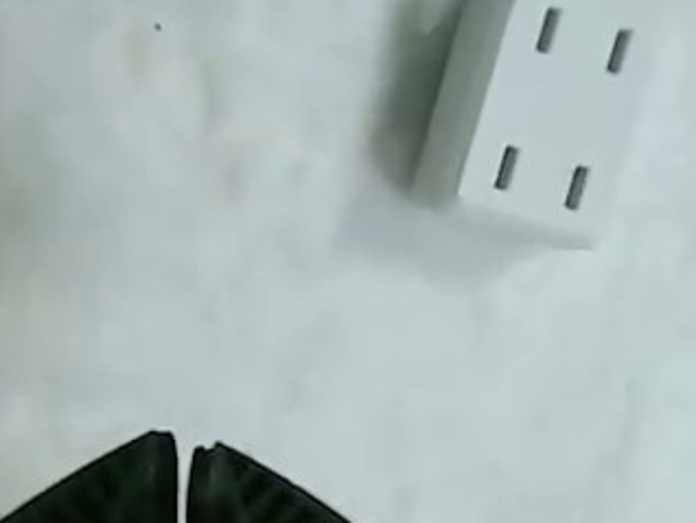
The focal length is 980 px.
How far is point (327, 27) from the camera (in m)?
0.17
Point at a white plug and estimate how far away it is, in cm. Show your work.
Position in the image: (561, 27)
Edges: (457, 30), (644, 85)
Apparent size = √((644 − 457)² + (85 − 30)²) = 195 px
Real size ≈ 3.1 cm
Distance from the camera = focal length × real size ÷ apparent size = 980 × 3.1 ÷ 195 = 15.6 cm
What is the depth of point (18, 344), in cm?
17.7
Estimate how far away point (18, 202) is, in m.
0.17
